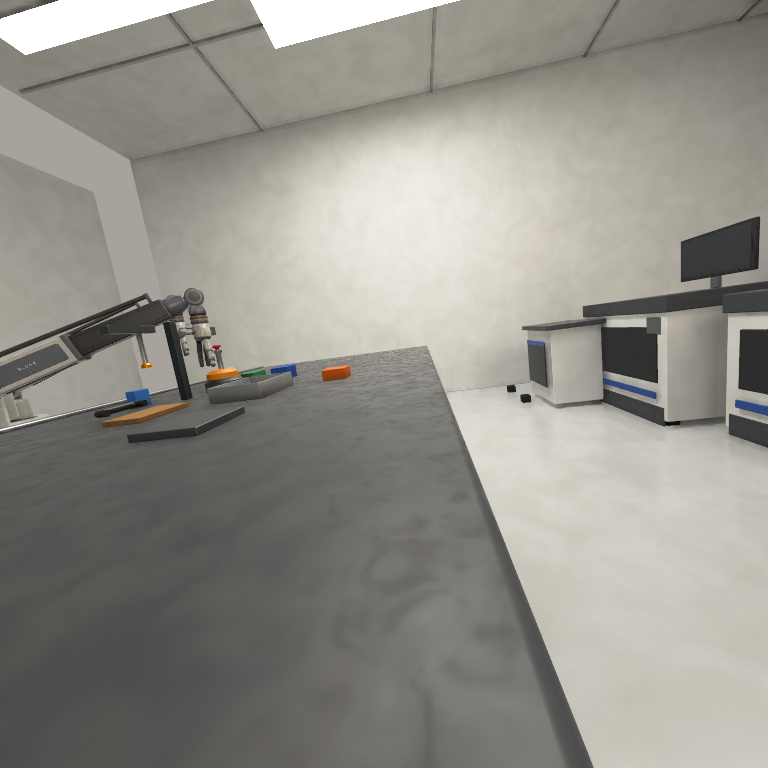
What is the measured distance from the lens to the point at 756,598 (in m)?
1.124

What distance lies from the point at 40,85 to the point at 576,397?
6.757m

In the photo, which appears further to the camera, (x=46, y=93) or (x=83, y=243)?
(x=83, y=243)

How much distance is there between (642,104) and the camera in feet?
14.125

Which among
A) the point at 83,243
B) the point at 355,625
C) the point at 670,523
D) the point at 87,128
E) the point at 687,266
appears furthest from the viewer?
the point at 83,243

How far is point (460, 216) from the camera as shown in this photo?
476.5 cm

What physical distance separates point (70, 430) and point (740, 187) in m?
7.040

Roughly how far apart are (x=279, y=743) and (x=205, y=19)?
198.03 inches

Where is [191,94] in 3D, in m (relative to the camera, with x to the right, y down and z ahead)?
(-2.363, -3.553, 4.033)

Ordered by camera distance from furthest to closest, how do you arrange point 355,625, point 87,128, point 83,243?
point 83,243
point 87,128
point 355,625

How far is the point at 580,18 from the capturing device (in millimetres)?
3732

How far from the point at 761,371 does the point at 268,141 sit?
19.960 feet

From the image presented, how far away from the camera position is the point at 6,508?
12.40 inches

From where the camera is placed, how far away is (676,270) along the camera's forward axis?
458.6cm

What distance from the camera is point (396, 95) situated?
4543 millimetres

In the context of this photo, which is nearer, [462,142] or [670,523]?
[670,523]

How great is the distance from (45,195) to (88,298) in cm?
159.2

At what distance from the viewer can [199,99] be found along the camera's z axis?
4.129m

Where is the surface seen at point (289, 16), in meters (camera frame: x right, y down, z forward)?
(-0.910, -3.539, 3.165)

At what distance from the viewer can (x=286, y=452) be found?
36.4 centimetres

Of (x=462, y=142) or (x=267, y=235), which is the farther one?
(x=267, y=235)

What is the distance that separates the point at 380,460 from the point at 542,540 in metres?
1.606

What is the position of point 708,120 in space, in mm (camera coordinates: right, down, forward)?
(4205, -3415, 4259)
